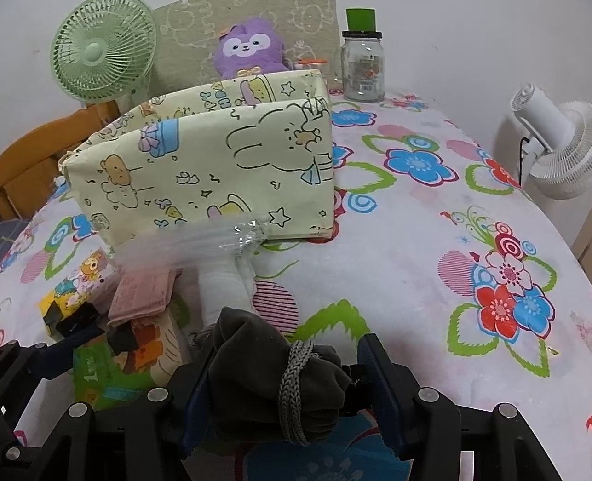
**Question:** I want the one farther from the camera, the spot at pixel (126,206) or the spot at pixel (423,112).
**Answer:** the spot at pixel (423,112)

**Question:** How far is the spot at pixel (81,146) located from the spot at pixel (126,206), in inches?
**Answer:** 2.9 inches

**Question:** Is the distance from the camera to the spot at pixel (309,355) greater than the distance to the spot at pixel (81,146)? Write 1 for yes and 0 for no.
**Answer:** 0

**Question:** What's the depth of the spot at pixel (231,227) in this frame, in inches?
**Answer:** 6.7 inches

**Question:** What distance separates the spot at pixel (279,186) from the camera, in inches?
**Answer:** 6.6 inches

